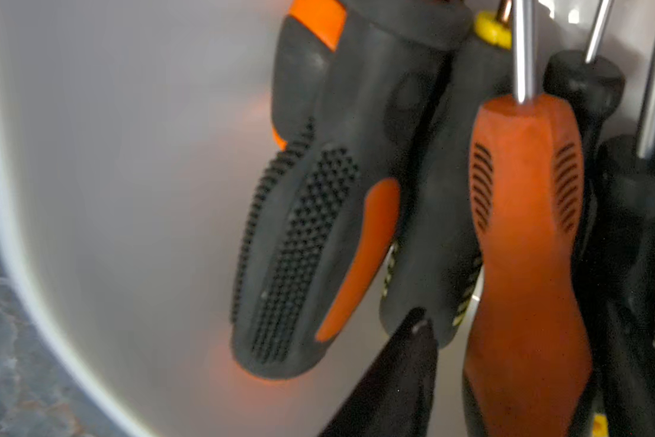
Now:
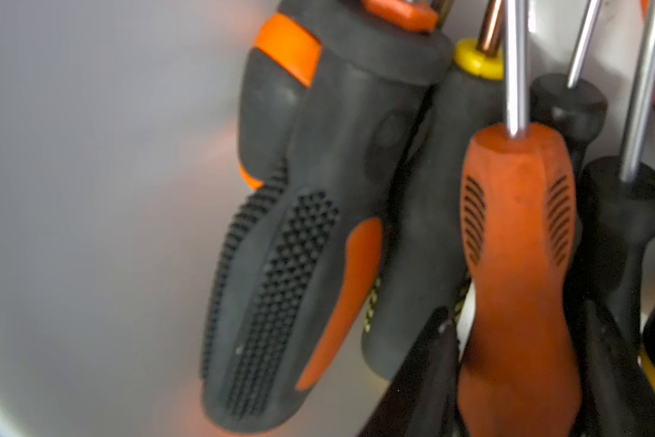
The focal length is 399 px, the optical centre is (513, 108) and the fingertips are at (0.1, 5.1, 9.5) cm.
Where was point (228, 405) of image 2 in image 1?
[254, 348]
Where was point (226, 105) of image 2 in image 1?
[260, 71]
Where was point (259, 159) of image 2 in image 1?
[289, 121]
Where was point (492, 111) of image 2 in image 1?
[506, 78]
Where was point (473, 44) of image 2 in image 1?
[492, 15]
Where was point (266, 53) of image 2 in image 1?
[299, 20]
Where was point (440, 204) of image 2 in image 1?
[455, 171]
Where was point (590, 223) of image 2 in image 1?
[604, 200]
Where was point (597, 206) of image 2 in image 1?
[611, 182]
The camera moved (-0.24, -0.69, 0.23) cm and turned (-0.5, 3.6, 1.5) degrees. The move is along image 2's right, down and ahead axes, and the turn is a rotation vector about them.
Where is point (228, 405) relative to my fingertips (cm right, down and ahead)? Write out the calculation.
In image 1: (254, 348)
Lens distortion: small
With the camera's turn undone = (254, 348) rotated by (0.5, -3.6, -1.5) degrees = (225, 361)
Shift in y = 361 - 405 = -44 px
Pixels from centre = 361 - 108 = 253 px
Depth = (focal length * move down - pixels from centre * move ahead) / shift = (399 * (-0.69) - 253 * 0.23) / (-44) = (-275.31 - 58.19) / (-44) = -333.5 / (-44) = 7.6 cm
Right of the camera: about -5.4 cm
Down from the camera: about 5.3 cm
Offset = (right, down, depth) - fingertips = (-5.4, 5.3, 7.6) - (0.1, 5.1, 9.5) = (-5.5, 0.2, -1.9) cm
Between the fingers? no
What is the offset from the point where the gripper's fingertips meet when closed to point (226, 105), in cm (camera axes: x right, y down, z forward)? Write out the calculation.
In image 1: (260, 71)
Lens distortion: small
With the camera's turn undone = (260, 71) rotated by (0.5, -3.6, -1.5) degrees = (222, 73)
Shift in y = 73 - 105 = -32 px
Pixels from centre = 73 - 108 = -35 px
Depth = (focal length * move down - pixels from centre * move ahead) / shift = (399 * (-0.69) - (-35) * 0.23) / (-32) = (-275.31 - (-8.05)) / (-32) = -267.26 / (-32) = 8.4 cm
Right of the camera = (x - centre x) * depth / focal length = (226 - 513) * 8.4 / 399 = -6.0 cm
Down from the camera = (y - centre y) * depth / focal length = (105 - 108) * 8.4 / 399 = -0.1 cm
Offset = (right, down, depth) - fingertips = (-6.0, -0.1, 8.4) - (0.1, 5.1, 9.5) = (-6.1, -5.2, -1.1) cm
Between the fingers? no
